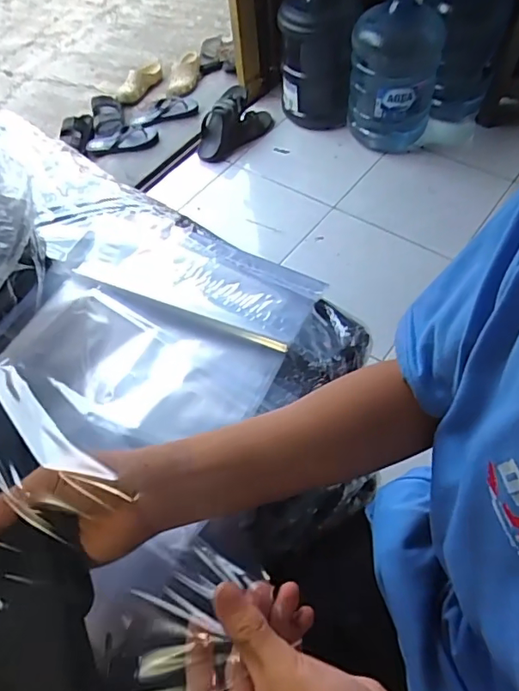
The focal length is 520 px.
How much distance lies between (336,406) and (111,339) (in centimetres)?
33.4

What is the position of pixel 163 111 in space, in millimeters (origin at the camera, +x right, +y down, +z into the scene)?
(-362, -888, 1970)

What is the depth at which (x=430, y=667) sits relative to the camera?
0.411 meters

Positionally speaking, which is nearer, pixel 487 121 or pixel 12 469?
pixel 12 469

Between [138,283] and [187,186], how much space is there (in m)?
1.243

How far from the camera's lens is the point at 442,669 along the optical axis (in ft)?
1.325

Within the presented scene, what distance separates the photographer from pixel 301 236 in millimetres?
1541

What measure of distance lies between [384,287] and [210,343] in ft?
3.005

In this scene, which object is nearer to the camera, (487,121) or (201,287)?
(201,287)

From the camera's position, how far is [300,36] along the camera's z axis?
1.644 m

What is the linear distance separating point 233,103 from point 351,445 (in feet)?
5.471

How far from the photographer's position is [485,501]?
30.0 cm

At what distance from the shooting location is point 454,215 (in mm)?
1520

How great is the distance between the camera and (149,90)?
2107 mm

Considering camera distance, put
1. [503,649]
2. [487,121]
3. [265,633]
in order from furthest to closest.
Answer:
[487,121], [503,649], [265,633]

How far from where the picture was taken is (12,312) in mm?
617

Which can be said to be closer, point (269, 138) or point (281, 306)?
point (281, 306)

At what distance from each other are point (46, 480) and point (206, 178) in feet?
5.243

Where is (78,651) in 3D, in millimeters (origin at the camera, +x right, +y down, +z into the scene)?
(-105, 178, 309)

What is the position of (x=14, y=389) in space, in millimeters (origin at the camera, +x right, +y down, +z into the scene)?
(-182, 32, 392)

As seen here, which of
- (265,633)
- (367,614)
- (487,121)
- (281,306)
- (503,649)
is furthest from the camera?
(487,121)

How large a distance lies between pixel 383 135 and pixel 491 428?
61.03 inches

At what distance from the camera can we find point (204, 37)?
7.685 feet
